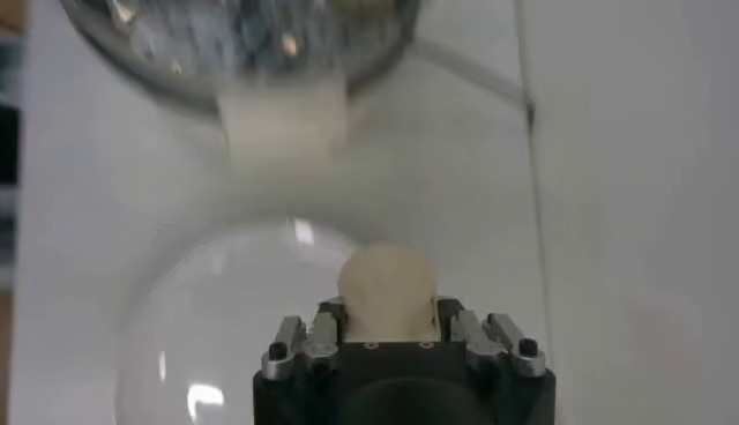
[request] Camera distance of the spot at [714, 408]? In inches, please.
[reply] 11.4in
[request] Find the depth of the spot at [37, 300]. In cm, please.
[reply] 37.7cm
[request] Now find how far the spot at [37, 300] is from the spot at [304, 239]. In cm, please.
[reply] 26.8cm
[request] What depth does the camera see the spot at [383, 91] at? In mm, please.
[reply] 473mm
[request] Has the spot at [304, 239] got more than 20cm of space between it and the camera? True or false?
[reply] True
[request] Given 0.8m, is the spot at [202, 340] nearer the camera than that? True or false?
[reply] True
